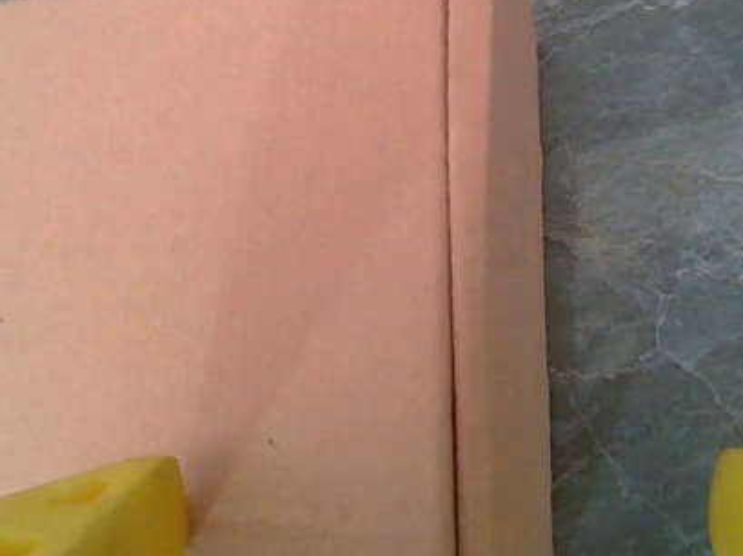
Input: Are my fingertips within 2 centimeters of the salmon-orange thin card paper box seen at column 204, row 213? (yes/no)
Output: No.
